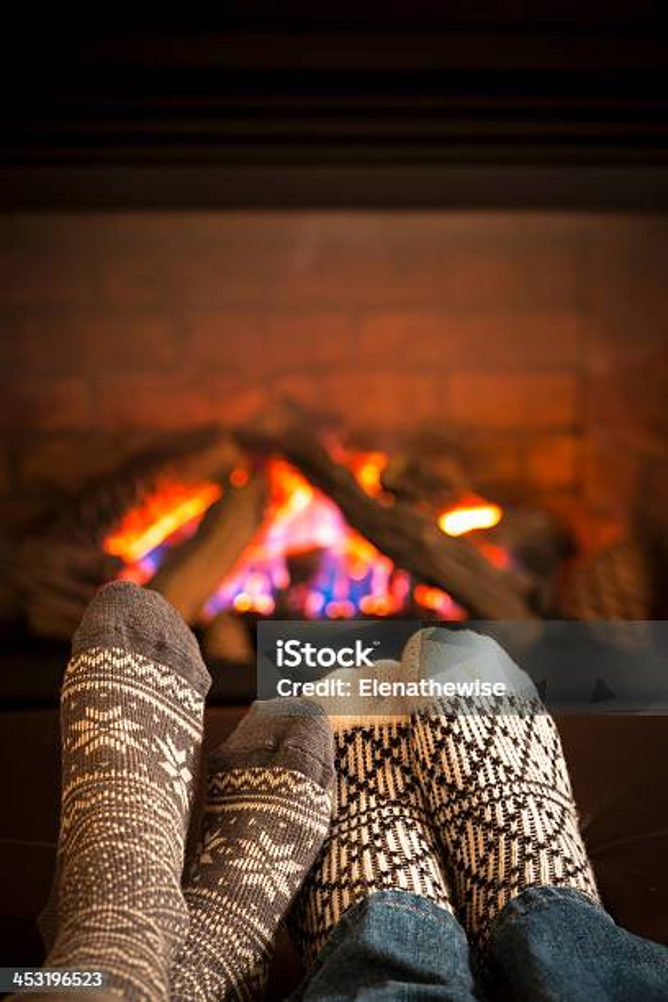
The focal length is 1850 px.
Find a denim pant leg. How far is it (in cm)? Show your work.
Location: (393, 955)
Opposite edges: (316, 963), (467, 947)
Apparent size = √((467 - 316)² + (963 - 947)²) = 152 px
Real size ≈ 11.2 cm
Distance = focal length × real size / apparent size = 1850 × 11.2 / 152 = 136.3 cm
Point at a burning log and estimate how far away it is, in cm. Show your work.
Location: (397, 526)
Opposite edges: (256, 424), (531, 618)
Apparent size = √((531 - 256)² + (618 - 424)²) = 337 px
Real size ≈ 40.6 cm
Distance = focal length × real size / apparent size = 1850 × 40.6 / 337 = 222.9 cm
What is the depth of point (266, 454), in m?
2.28
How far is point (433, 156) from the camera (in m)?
2.15
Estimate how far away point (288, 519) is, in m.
2.28
